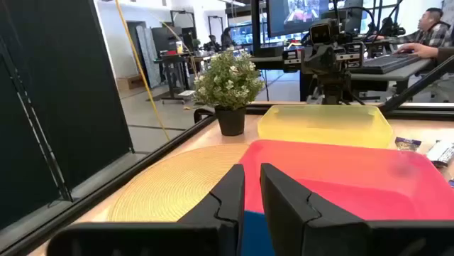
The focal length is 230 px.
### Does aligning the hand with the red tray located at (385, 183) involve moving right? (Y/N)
Y.

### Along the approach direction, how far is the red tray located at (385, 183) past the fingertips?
20.9 centimeters.

